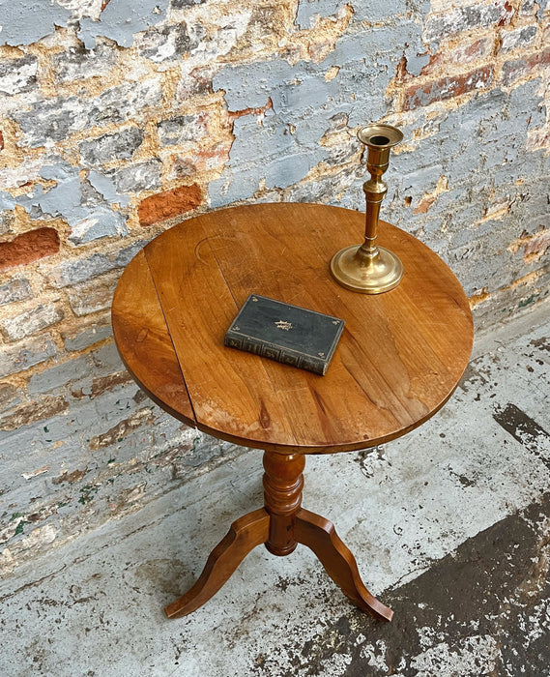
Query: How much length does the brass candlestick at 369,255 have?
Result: roughly 0.25 meters
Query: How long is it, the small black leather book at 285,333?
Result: roughly 0.14 meters
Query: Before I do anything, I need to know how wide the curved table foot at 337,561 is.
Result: roughly 0.05 meters
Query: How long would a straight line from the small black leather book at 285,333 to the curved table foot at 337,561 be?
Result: roughly 0.51 meters
